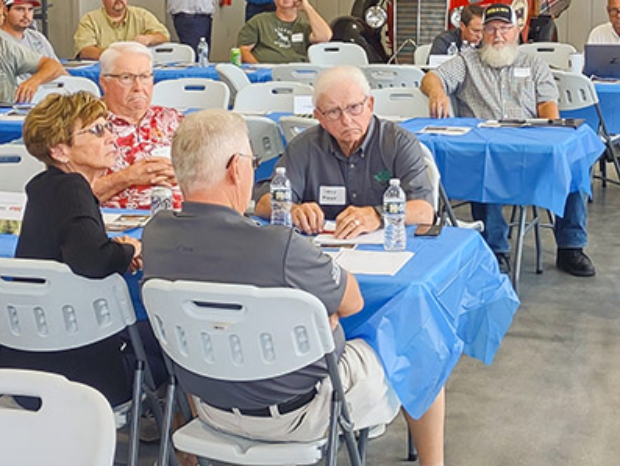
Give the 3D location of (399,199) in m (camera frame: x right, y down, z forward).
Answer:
(0.26, -0.10, 4.29)

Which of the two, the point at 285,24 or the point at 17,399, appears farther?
the point at 285,24

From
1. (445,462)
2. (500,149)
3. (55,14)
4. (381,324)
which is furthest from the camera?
(55,14)

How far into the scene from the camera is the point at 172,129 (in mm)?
5471

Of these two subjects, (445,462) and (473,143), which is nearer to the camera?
(445,462)

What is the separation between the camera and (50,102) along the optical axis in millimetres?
4096

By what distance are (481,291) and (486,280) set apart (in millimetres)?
50

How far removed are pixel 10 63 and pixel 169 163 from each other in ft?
14.1

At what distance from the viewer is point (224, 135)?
3445 millimetres

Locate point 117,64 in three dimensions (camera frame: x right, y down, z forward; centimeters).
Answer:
(-70, -61, 529)

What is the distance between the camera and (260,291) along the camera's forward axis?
3.23 m

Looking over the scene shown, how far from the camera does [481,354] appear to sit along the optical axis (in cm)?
408

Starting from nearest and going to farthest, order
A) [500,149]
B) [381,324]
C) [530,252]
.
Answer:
[381,324] → [500,149] → [530,252]

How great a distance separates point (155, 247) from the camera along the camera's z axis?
3.48 m

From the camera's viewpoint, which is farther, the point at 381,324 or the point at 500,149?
the point at 500,149

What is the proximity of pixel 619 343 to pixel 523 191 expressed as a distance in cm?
80

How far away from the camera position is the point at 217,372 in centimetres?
336

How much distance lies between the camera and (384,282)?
12.0ft

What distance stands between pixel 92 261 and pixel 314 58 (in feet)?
20.0

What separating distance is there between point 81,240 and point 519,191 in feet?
9.82

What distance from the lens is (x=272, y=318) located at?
10.7 ft

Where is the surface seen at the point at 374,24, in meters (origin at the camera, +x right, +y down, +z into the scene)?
(0.57, -1.86, 13.12)

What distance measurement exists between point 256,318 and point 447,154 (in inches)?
124
